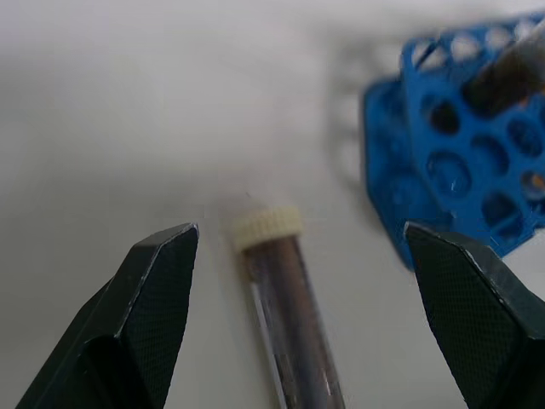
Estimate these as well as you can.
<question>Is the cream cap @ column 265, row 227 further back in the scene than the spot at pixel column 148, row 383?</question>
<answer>yes</answer>
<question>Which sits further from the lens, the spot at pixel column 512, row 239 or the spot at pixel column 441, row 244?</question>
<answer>The farther one is the spot at pixel column 512, row 239.</answer>
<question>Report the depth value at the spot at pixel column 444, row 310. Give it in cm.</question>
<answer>I'd say 8.0 cm.</answer>
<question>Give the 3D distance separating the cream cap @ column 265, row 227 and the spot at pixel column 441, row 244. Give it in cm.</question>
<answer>They're about 9.6 cm apart.</answer>
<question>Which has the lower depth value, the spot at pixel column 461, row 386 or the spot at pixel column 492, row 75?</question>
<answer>the spot at pixel column 461, row 386</answer>
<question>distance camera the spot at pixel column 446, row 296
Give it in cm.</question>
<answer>7.9 cm or so.</answer>
